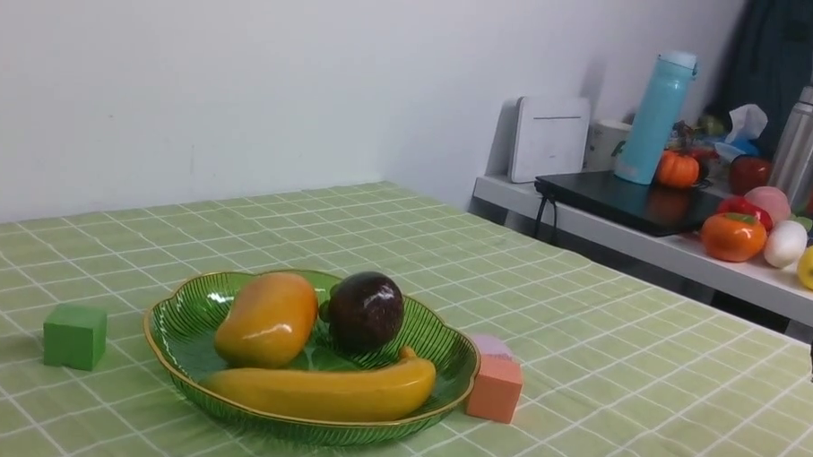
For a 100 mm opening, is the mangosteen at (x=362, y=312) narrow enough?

yes

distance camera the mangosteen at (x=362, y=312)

62.8 cm

